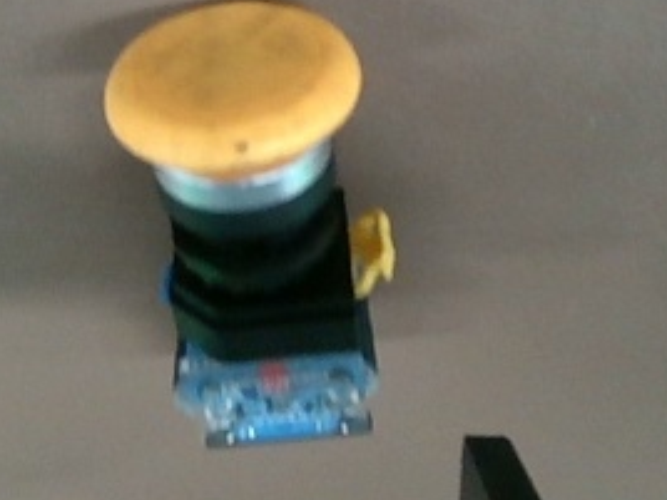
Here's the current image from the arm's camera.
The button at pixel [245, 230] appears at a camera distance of 149 millimeters.
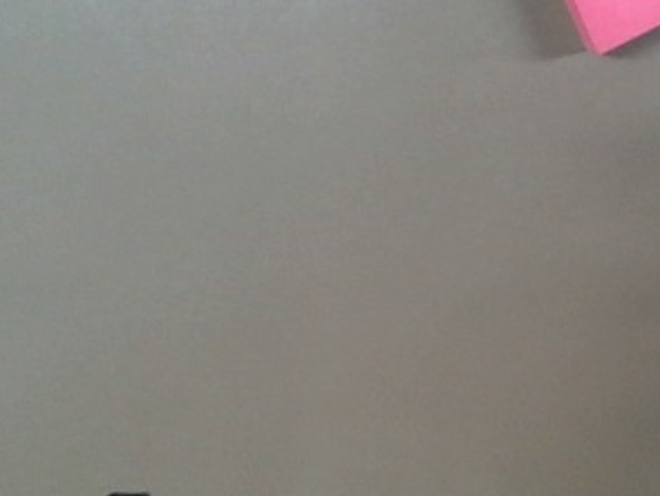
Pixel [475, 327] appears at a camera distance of 657 millimeters.
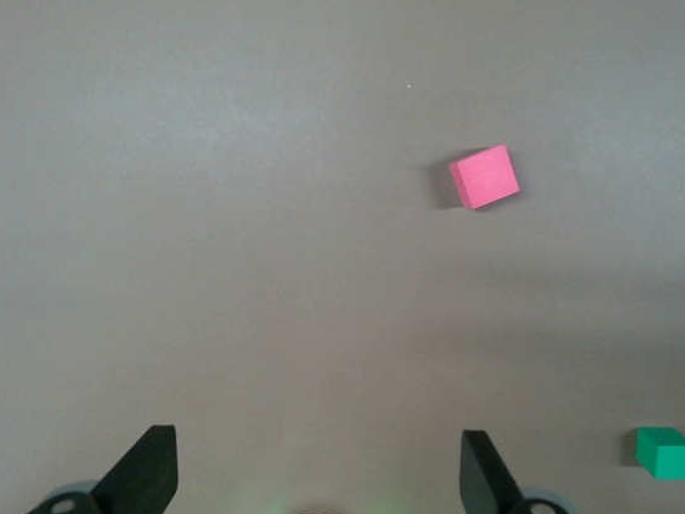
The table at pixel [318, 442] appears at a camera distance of 707 millimeters.
